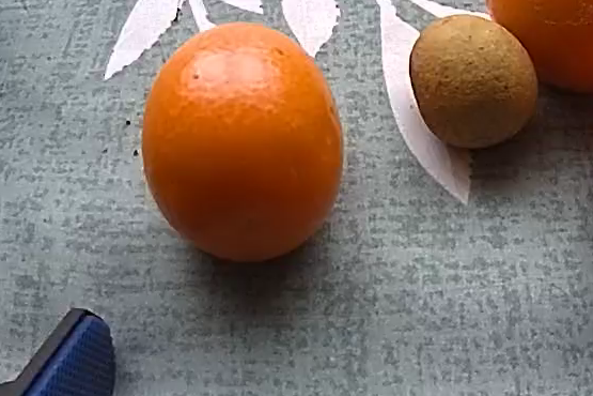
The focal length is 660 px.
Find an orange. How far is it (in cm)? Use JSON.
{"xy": [243, 128], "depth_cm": 10.2}
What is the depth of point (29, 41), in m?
0.158
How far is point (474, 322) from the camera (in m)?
0.114
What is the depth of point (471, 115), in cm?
12.7
